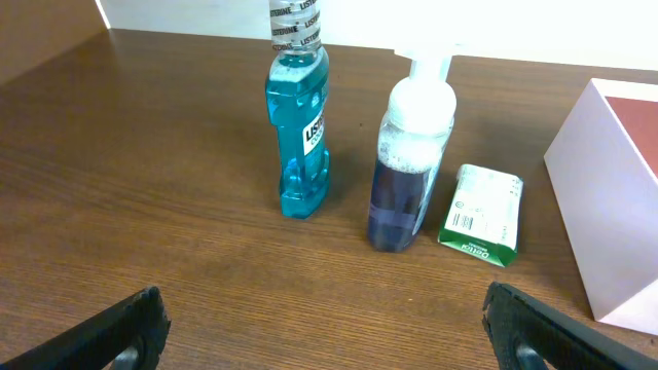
In a horizontally flipped copy of this photo, is the blue mouthwash bottle @ x=299, y=134 to the left or right of the foam pump bottle @ x=412, y=154?
=> right
From the camera's view, which side of the foam pump bottle @ x=412, y=154 faces away from the blue mouthwash bottle @ x=299, y=134, left or right, so a sideways reach there won't hit the blue mouthwash bottle @ x=299, y=134?
=> right
